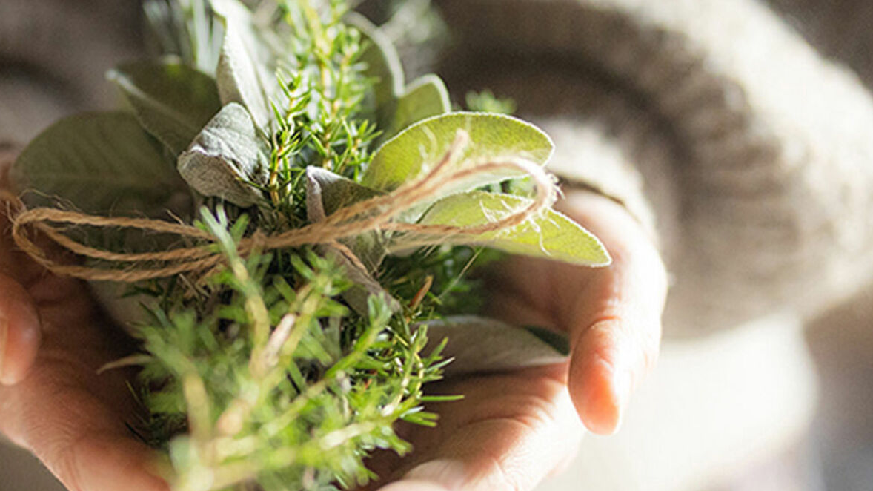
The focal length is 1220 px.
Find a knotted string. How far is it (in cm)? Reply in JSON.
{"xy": [253, 243], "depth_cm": 33.9}
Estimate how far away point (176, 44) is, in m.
0.446
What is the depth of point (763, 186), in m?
0.505
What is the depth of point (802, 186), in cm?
50.4
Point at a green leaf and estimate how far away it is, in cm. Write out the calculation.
Pixel: (519, 237)
Opposite edges: (433, 206), (610, 257)
Apparent span = √((610 − 433)² + (257 − 206)²) = 184 px
Physical span ≈ 5.2 cm
Distance from the camera = focal length × physical span / apparent span = 1220 × 5.2 / 184 = 34.5 cm
